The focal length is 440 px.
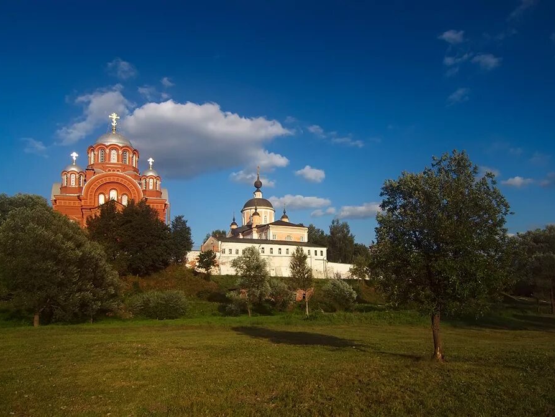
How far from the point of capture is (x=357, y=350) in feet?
61.3

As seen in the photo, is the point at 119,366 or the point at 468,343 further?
the point at 468,343

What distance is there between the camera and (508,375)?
12373 mm

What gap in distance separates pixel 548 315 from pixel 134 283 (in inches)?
1611

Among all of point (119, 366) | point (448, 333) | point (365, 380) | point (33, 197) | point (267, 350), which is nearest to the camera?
point (365, 380)

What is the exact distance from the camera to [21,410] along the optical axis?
370 inches

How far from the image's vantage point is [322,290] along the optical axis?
51.5 m

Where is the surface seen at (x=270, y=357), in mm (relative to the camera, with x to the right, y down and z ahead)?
(-283, 5628, 16483)

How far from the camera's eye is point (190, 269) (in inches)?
2339

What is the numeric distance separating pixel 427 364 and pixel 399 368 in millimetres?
1203

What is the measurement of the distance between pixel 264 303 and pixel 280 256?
26.5 m

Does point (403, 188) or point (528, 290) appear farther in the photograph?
point (528, 290)

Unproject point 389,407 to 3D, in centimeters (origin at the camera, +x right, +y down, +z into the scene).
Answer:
(240, 426, 936)

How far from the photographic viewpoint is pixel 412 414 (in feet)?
29.1

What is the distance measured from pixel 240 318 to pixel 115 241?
21.2 metres

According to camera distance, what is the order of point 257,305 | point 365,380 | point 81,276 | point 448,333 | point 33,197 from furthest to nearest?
point 33,197 > point 257,305 > point 81,276 > point 448,333 > point 365,380

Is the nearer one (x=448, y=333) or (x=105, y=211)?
(x=448, y=333)

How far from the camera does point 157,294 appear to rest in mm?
36383

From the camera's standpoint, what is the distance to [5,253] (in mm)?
30083

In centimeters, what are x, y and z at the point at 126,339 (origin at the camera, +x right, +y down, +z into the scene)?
(-773, 670, 2229)

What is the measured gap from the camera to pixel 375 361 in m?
15.3

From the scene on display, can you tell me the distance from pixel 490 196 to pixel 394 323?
1945 cm

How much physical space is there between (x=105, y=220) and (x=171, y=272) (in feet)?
34.9
